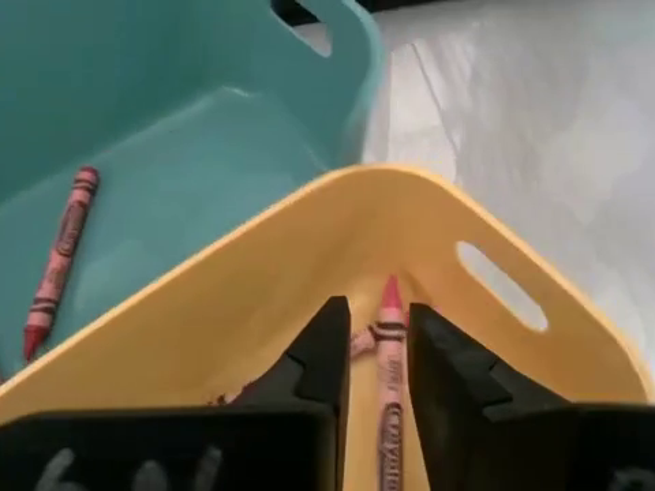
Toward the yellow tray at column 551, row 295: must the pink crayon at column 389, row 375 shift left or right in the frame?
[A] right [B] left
A
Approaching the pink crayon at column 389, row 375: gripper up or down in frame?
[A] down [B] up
A
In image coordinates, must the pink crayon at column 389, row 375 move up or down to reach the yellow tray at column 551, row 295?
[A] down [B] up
B
